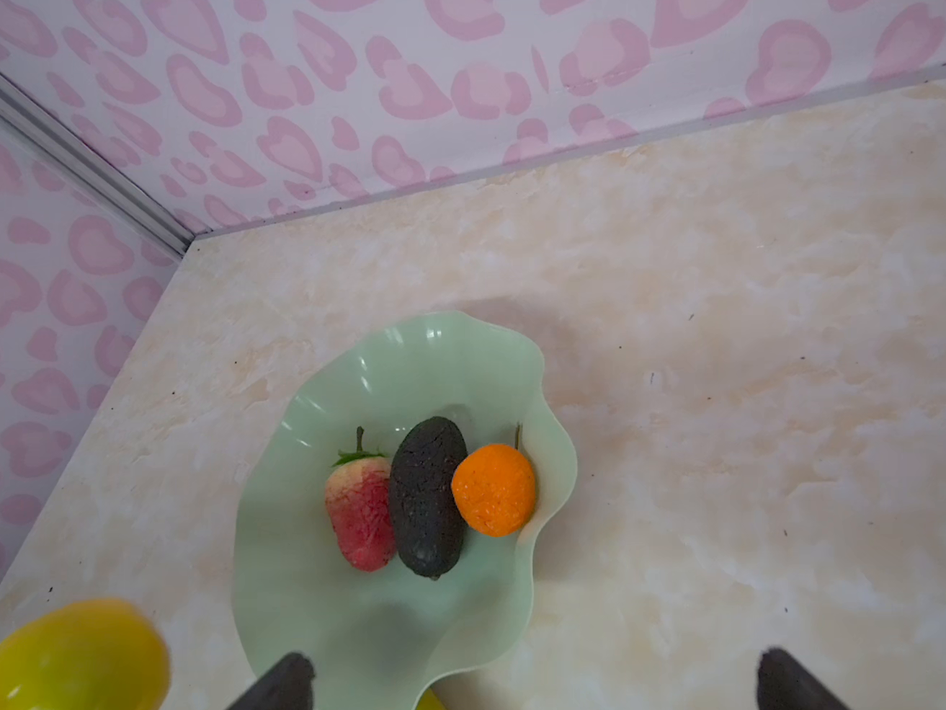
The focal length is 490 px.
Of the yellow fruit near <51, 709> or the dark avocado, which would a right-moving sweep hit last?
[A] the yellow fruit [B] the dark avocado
B

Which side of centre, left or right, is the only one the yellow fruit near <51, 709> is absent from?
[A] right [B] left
A

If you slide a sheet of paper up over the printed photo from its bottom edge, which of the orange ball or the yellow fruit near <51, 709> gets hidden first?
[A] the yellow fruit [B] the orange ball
A

